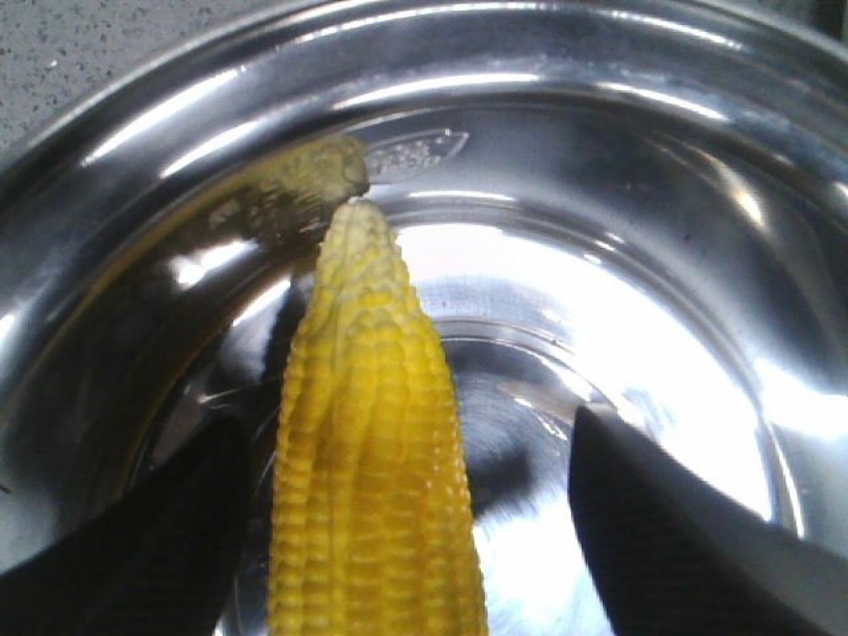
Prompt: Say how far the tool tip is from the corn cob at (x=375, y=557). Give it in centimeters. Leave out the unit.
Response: 2.4

